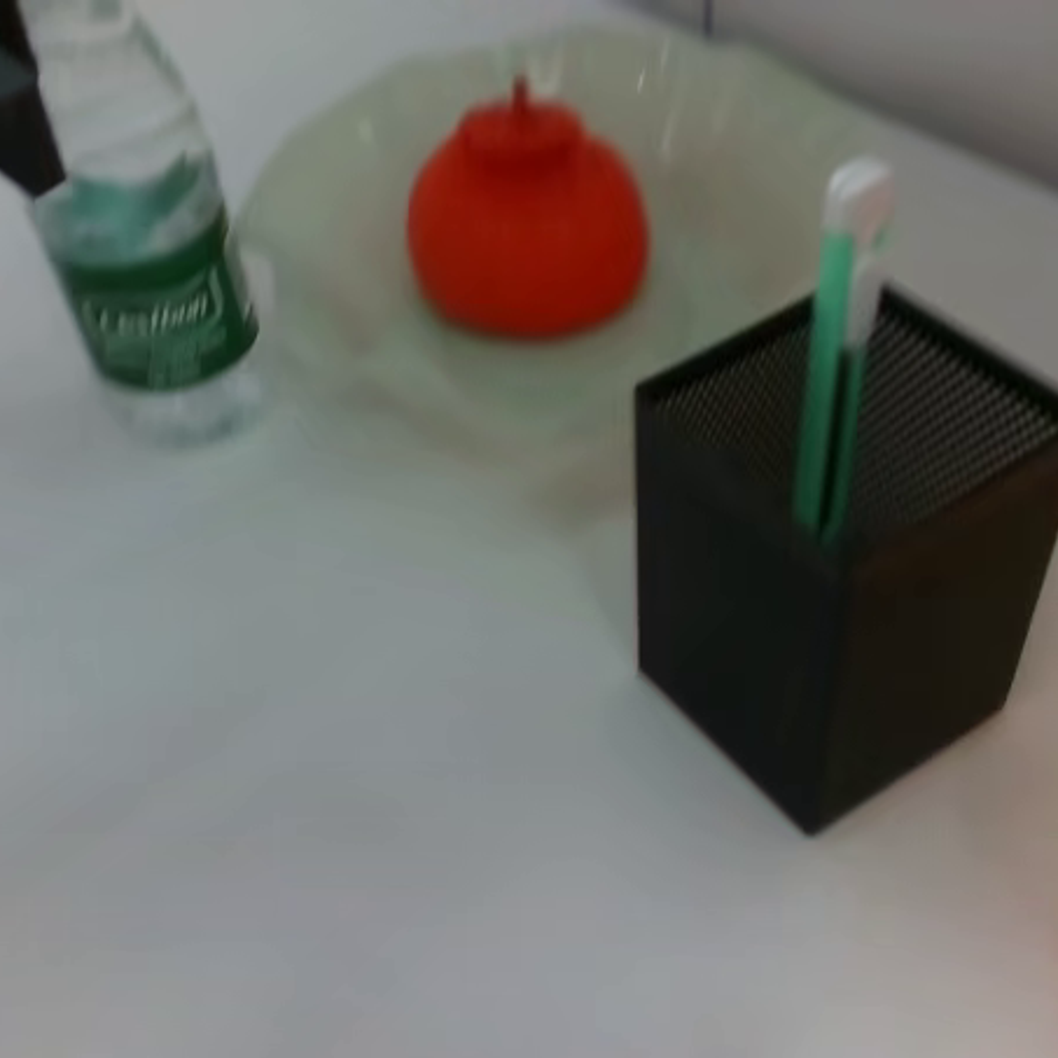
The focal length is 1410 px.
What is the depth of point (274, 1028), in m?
0.34
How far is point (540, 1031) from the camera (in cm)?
33.3
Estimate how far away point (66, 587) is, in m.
0.45
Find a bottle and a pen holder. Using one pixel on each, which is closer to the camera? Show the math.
Bottle: at (136, 234), depth ≈ 43.1 cm
Pen holder: at (832, 666), depth ≈ 31.1 cm
Depths: 31.1 < 43.1
Closer to the camera: pen holder
